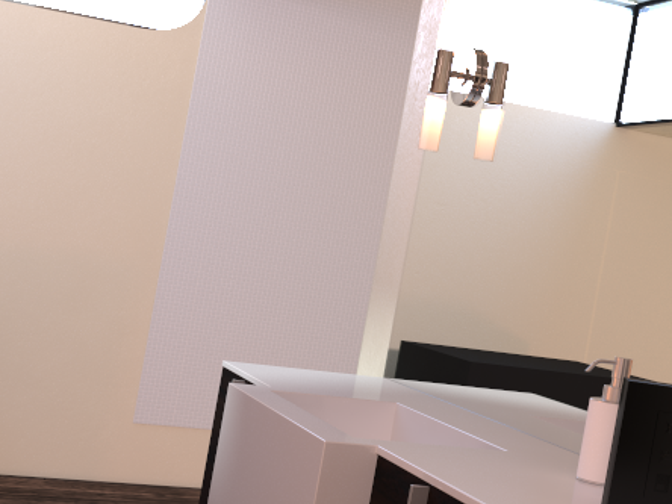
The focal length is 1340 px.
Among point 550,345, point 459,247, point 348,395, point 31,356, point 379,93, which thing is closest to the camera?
point 550,345

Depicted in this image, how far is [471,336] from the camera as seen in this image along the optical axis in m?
2.55

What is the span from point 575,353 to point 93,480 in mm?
4036

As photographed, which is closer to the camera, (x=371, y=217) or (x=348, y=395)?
(x=348, y=395)

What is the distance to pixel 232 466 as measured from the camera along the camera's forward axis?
233 cm

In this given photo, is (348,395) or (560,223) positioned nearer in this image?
(560,223)

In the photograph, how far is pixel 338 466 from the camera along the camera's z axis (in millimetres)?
1871

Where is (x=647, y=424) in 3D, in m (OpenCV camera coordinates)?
(0.36, 0.20, 1.51)

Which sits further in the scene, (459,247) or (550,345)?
(459,247)

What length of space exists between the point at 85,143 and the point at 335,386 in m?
3.35

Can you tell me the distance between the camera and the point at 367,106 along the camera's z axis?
19.9 feet

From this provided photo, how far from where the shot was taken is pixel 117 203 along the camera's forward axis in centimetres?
578

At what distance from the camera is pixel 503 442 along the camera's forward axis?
6.89 feet

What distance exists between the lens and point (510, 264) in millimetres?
2434

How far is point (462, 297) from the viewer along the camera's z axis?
263 centimetres

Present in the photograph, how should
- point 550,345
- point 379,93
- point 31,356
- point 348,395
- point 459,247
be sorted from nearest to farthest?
1. point 550,345
2. point 348,395
3. point 459,247
4. point 31,356
5. point 379,93

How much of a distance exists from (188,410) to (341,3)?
6.30 ft

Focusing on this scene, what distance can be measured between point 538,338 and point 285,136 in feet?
12.5

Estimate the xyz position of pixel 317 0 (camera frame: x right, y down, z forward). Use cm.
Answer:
(-8, -111, 600)

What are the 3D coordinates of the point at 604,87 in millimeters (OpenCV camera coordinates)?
(446, -275, 2201)

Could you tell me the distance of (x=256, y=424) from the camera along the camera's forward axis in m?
2.22

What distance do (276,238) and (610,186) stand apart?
3927 mm

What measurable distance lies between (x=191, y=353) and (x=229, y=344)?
0.55 feet
